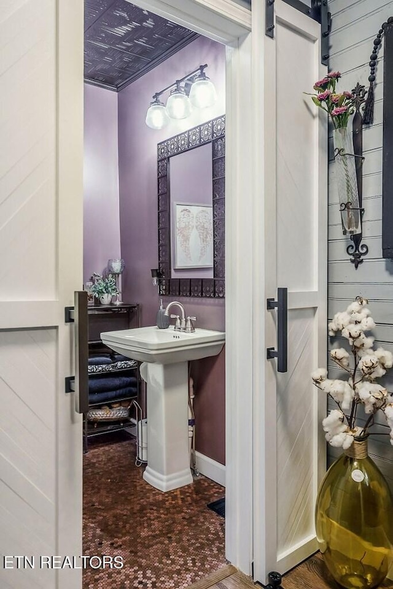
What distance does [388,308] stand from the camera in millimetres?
1643

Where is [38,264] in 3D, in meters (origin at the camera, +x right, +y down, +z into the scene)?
(-0.41, -0.08, 1.10)

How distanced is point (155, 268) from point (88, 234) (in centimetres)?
65

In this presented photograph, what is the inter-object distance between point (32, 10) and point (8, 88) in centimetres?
22

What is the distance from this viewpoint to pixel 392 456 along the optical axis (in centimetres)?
165

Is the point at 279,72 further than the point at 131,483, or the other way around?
the point at 131,483

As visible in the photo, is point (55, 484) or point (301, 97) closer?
point (55, 484)

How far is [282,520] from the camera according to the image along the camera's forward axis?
5.52ft

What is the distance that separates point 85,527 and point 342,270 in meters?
1.70

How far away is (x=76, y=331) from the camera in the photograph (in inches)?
43.7

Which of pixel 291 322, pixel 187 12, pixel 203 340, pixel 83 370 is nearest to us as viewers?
pixel 83 370

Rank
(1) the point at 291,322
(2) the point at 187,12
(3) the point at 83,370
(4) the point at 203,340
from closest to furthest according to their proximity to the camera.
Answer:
(3) the point at 83,370
(2) the point at 187,12
(1) the point at 291,322
(4) the point at 203,340

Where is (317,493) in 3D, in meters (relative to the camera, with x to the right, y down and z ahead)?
(0.51, 0.84, 1.78)

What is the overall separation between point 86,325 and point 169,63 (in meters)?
2.40

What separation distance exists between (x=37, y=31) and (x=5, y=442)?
104 cm

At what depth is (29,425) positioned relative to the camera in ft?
3.58

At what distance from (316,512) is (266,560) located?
262mm

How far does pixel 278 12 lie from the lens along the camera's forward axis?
1.64 meters

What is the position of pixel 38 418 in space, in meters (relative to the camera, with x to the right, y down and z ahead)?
(-0.41, 0.32, 1.10)

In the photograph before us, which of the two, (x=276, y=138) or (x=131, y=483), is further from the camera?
(x=131, y=483)

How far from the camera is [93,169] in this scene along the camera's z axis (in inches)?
131

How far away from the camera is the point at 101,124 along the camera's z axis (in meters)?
3.38

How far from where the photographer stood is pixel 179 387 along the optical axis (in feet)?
8.09
